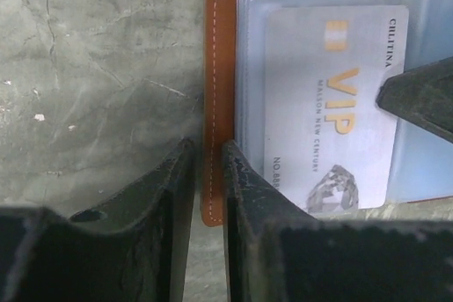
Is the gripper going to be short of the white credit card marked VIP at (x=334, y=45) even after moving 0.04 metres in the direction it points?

No.

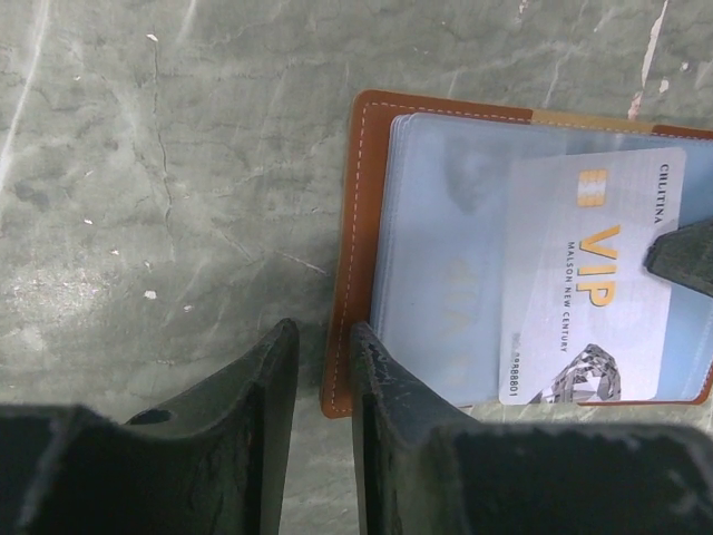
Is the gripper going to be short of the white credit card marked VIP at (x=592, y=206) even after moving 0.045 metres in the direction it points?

No.

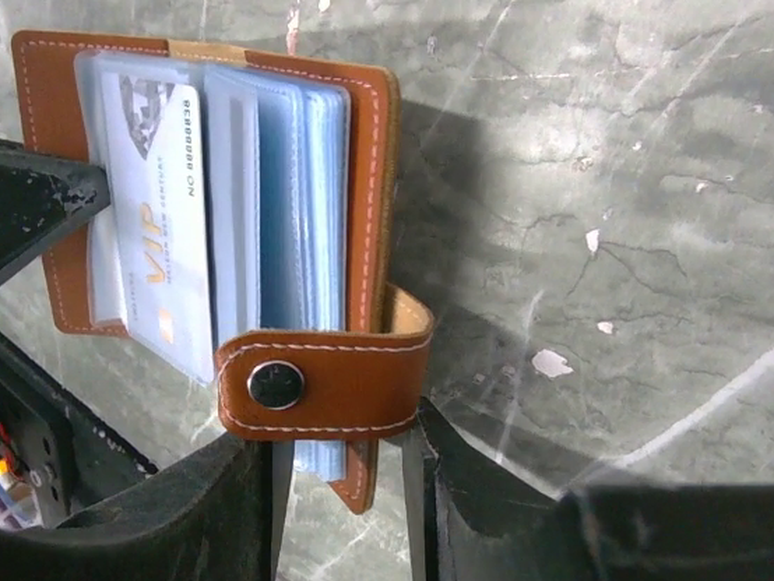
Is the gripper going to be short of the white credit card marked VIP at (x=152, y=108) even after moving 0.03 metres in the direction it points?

Yes.

